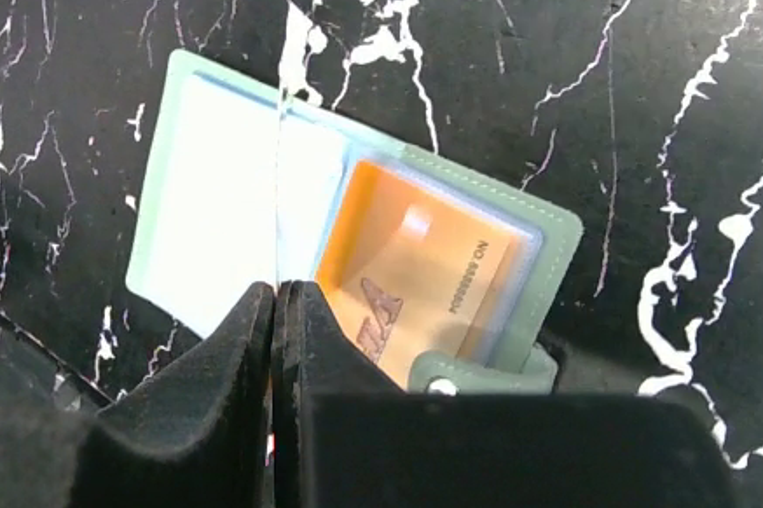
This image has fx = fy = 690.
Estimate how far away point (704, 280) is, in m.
0.176
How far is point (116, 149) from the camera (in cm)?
29.1
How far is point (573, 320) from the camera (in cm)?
19.6
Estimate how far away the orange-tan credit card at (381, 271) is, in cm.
22.0
